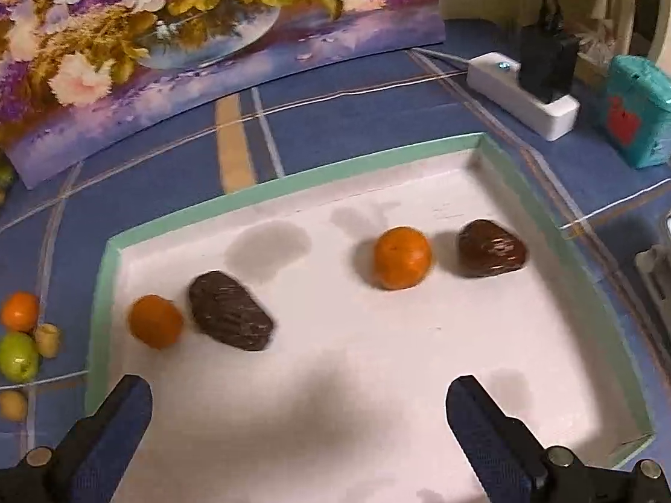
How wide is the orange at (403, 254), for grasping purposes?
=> 1.3 inches
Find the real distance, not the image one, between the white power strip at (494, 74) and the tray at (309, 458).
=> 13.9 inches
